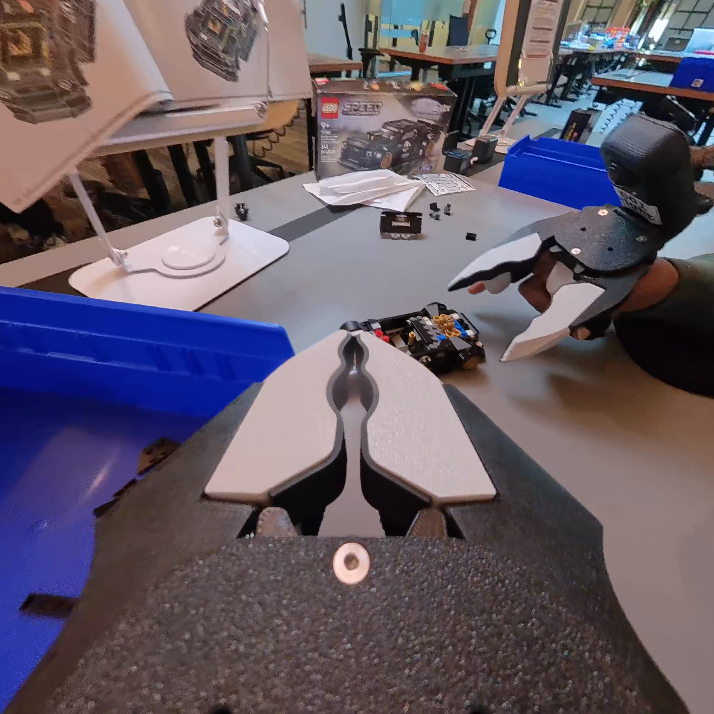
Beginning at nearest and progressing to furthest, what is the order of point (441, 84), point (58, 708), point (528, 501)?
point (58, 708) → point (528, 501) → point (441, 84)

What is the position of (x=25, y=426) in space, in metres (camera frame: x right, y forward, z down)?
(-0.255, 0.230, 0.053)

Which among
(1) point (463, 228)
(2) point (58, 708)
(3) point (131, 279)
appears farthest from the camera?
(1) point (463, 228)

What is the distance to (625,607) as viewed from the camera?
0.180 m

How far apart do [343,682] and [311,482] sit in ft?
0.107

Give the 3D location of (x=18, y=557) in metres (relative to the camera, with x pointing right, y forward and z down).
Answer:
(-0.200, 0.177, 0.119)

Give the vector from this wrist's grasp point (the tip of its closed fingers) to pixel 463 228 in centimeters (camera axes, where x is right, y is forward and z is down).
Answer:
(18.0, 36.1, -20.7)

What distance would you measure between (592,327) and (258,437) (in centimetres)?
30.3

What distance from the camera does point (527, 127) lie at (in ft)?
4.280

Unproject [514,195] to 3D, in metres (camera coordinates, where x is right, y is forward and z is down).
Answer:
(0.328, 0.622, -0.336)

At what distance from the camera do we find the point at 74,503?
0.648 feet

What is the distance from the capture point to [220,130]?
0.299m

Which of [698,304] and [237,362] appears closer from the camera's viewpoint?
[237,362]

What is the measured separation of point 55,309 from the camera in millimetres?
188

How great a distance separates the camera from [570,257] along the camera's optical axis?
262 millimetres

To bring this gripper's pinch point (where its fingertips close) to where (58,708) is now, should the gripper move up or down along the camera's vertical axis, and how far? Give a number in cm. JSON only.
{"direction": "down", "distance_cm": 5.1}

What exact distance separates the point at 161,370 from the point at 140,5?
27.3 cm

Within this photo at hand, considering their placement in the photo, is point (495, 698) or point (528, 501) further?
point (528, 501)

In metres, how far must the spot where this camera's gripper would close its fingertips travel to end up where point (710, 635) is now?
0.269

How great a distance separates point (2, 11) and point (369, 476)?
0.314m

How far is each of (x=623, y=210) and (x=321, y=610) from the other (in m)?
0.346

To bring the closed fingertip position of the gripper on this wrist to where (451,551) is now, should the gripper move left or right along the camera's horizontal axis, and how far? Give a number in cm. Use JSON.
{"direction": "right", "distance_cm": 1.7}

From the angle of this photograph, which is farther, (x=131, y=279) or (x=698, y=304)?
(x=131, y=279)

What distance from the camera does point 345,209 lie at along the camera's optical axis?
53.0cm

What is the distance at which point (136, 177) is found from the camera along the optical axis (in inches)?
68.06

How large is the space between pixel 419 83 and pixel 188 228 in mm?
492

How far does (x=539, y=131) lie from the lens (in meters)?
1.274
